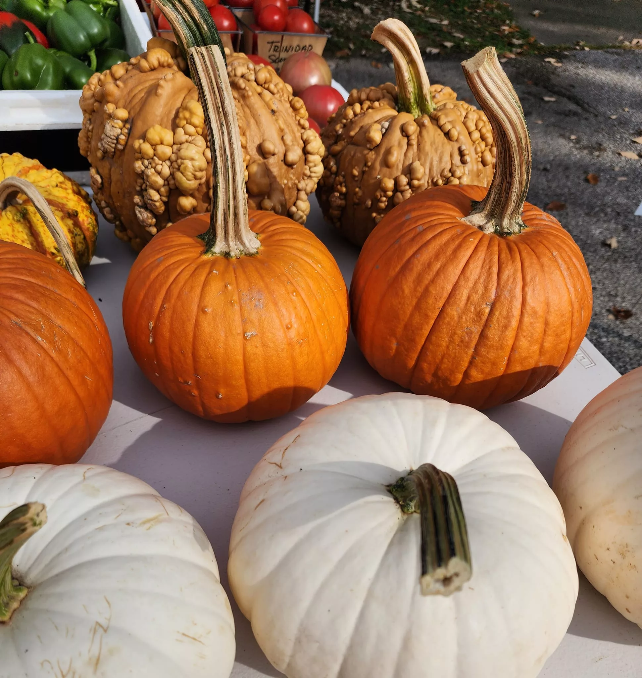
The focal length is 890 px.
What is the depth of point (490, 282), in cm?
72.9
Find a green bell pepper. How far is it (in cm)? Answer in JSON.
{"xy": [73, 70], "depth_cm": 116.2}
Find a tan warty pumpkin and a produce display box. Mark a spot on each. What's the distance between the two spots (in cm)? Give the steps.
Tan warty pumpkin: pixel (176, 142), depth ~ 78.4 cm
Produce display box: pixel (277, 40), depth ~ 134.3 cm
Gap across the image ~ 28.5 cm
Depth gap = 134.3 - 78.4 = 55.9 cm
Distance = sqrt(gap across the image**2 + depth gap**2) = sqrt(28.5**2 + 55.9**2) = 62.7 cm
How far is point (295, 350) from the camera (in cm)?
72.7
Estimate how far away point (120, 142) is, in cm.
80.1
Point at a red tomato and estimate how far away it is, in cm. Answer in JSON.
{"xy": [321, 102], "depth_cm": 117.9}
